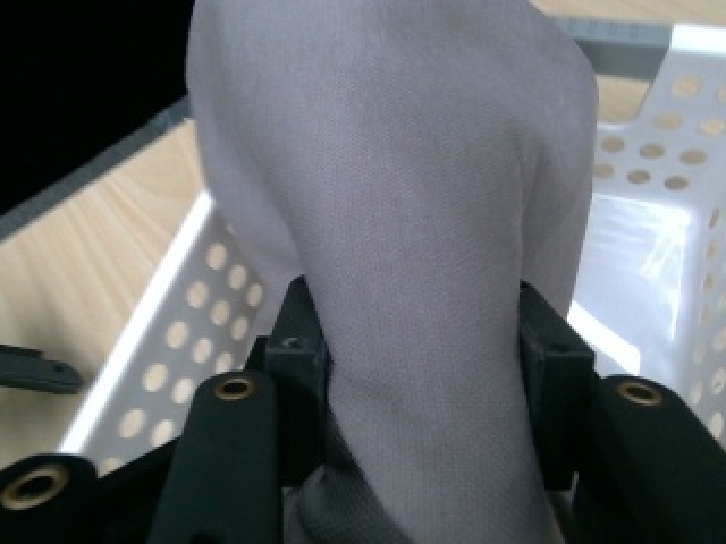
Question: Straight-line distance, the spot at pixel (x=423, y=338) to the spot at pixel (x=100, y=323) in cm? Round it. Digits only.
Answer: 20

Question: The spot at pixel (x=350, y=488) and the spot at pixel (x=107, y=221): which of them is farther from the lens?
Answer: spot at pixel (x=107, y=221)

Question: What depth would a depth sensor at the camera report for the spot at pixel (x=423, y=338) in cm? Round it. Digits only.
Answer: 7

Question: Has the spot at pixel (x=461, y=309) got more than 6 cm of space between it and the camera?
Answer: Yep

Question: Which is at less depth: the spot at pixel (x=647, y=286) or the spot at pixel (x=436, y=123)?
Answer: spot at pixel (x=436, y=123)

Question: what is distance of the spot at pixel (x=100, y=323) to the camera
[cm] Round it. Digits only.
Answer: 23

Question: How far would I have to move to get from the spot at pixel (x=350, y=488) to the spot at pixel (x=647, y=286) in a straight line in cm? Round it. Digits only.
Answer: 17

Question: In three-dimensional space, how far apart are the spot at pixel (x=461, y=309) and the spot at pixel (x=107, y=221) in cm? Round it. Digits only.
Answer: 24

